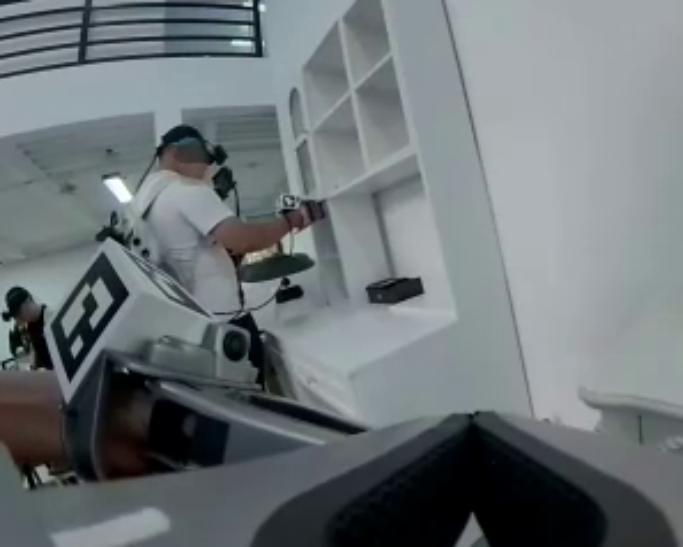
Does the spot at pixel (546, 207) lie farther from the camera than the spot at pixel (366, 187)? No
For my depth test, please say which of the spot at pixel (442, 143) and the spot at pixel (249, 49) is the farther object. The spot at pixel (249, 49)
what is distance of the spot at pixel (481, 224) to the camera 1009 millimetres
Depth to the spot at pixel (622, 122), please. 569 millimetres
